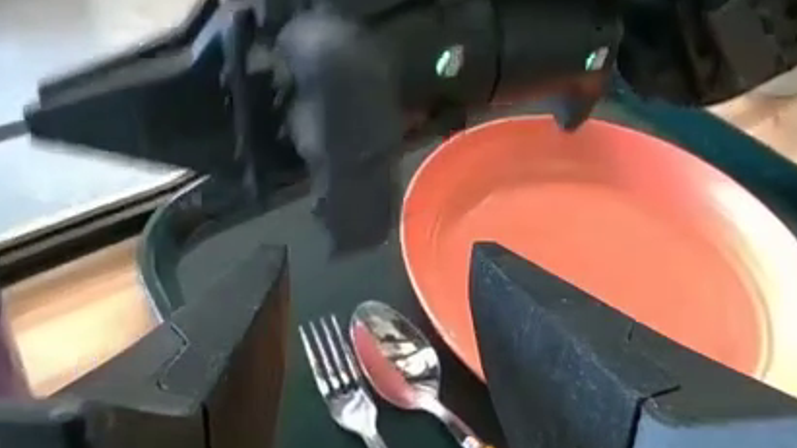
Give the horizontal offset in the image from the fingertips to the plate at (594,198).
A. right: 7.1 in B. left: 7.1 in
A. right: 7.1 in
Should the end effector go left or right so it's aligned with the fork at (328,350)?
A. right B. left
B. left
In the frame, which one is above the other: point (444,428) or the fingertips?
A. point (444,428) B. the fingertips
B. the fingertips
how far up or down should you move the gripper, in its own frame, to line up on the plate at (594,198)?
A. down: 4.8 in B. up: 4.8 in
A. down: 4.8 in
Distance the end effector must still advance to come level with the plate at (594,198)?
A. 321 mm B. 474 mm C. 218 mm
A. 321 mm
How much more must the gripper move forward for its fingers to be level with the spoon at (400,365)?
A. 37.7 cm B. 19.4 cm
B. 19.4 cm
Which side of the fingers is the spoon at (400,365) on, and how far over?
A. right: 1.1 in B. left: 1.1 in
A. right: 1.1 in
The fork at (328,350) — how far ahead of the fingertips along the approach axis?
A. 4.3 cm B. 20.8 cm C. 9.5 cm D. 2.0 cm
B. 20.8 cm
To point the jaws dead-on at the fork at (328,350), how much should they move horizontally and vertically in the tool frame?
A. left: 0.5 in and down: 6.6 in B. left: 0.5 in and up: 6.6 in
A. left: 0.5 in and down: 6.6 in
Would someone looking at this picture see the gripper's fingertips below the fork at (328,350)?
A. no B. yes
A. no
